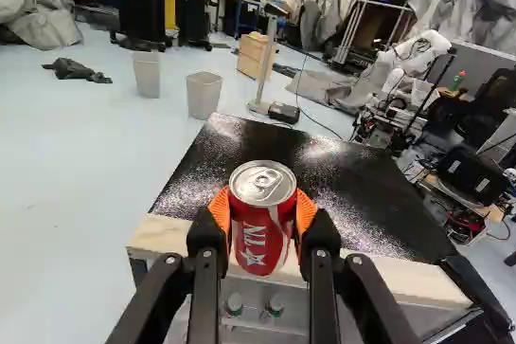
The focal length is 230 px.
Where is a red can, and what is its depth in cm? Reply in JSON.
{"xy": [262, 232], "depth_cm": 19.2}
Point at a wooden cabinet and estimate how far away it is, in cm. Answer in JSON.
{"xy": [254, 54], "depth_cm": 339.0}
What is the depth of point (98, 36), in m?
3.803
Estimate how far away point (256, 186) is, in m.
0.192
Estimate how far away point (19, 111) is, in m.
1.688
